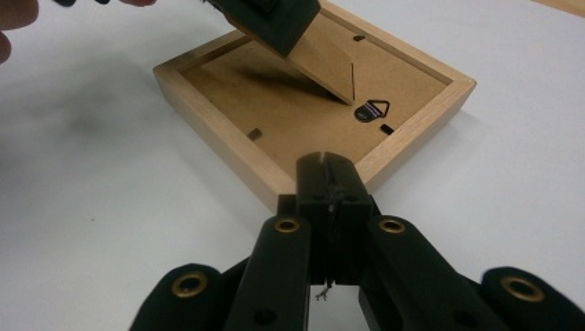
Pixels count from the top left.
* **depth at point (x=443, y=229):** 13.9 cm.
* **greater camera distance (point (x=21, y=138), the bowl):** No bowl visible.
